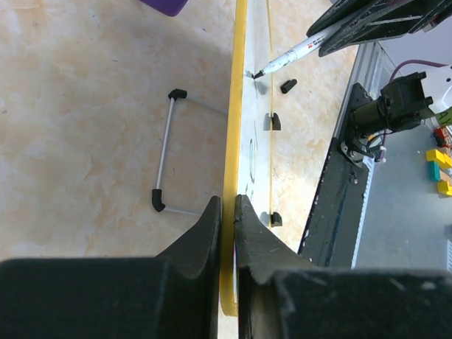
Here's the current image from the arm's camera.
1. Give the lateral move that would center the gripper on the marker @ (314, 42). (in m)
0.063 metres right, more or less.
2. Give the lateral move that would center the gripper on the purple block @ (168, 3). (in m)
0.079 metres left, more or less.
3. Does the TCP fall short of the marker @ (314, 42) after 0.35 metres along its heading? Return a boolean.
False
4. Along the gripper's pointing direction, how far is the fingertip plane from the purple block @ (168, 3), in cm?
33.8 centimetres forward.
